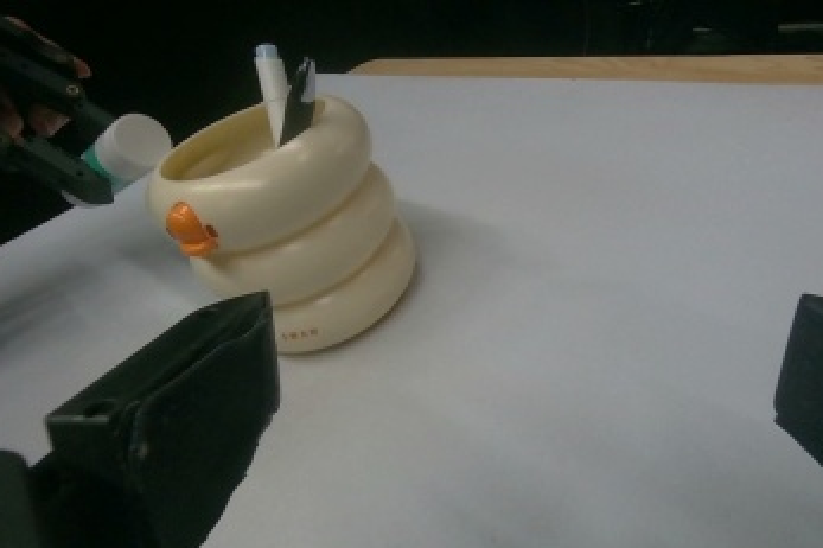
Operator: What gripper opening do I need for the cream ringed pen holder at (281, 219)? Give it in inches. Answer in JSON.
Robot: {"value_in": 3.7}
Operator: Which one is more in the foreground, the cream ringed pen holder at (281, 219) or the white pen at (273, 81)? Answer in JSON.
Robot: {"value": "cream ringed pen holder"}
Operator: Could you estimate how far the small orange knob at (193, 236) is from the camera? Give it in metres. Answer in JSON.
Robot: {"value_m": 0.197}
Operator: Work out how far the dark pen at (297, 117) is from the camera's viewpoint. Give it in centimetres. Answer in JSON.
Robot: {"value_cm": 20.9}
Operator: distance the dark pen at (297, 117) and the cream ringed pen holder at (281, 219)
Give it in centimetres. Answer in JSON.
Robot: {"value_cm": 4.3}
